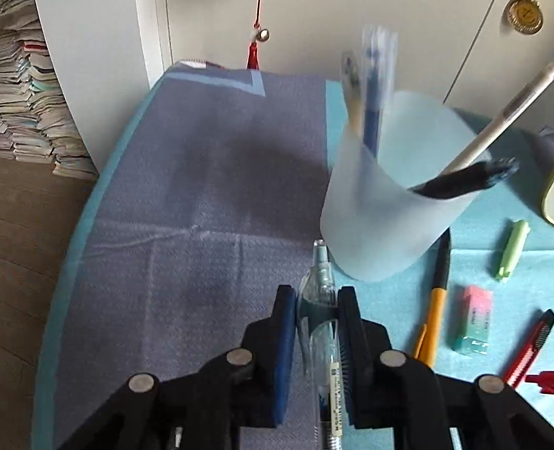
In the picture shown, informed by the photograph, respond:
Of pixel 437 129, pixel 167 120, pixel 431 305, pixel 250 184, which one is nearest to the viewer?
pixel 437 129

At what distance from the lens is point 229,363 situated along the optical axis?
0.261 ft

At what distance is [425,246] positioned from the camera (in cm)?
16.6

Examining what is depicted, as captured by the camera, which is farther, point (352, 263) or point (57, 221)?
point (57, 221)

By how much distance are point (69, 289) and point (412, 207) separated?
0.208 m

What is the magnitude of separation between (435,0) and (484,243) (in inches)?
15.37

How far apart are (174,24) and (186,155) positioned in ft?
1.253

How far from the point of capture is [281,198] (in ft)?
0.742

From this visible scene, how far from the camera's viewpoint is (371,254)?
0.560 ft

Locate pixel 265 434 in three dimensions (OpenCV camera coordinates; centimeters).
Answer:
(-1.0, 11.3, 14.7)

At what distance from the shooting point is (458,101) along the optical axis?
1.654ft

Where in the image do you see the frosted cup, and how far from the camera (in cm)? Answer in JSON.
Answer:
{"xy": [382, 208], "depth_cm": 13.8}

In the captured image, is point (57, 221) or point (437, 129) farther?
point (57, 221)

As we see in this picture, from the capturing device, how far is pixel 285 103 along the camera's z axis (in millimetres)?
282

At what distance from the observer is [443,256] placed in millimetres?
200

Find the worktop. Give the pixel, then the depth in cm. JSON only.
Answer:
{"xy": [193, 208], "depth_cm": 21.6}

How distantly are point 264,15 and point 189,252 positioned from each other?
0.421 meters

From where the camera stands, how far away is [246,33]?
46.6 cm

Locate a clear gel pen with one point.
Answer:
(327, 376)

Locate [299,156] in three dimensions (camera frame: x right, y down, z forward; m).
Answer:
(0.017, -0.054, 0.248)
